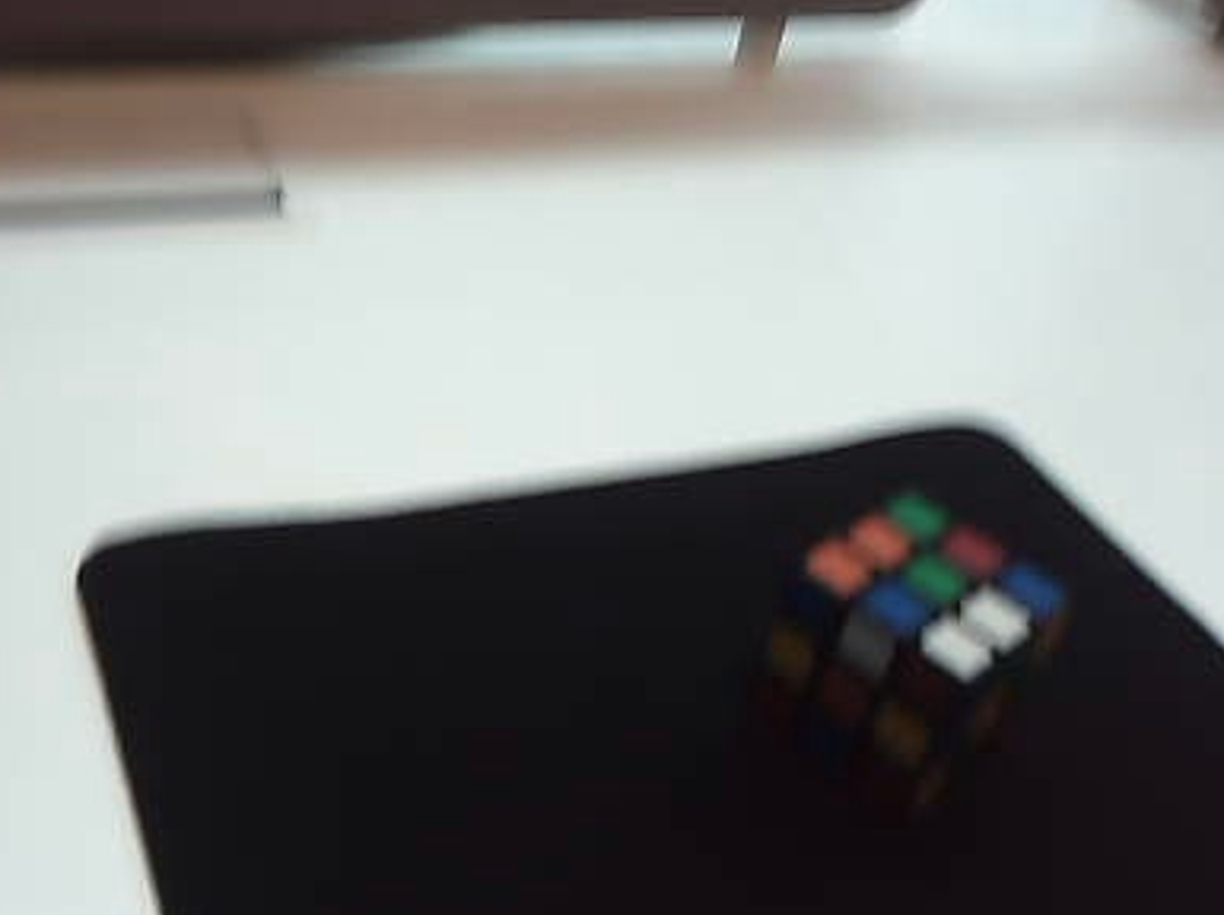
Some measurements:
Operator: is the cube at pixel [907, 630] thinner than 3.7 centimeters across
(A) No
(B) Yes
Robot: A
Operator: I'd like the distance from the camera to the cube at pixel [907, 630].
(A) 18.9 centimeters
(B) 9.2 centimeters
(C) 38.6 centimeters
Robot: C
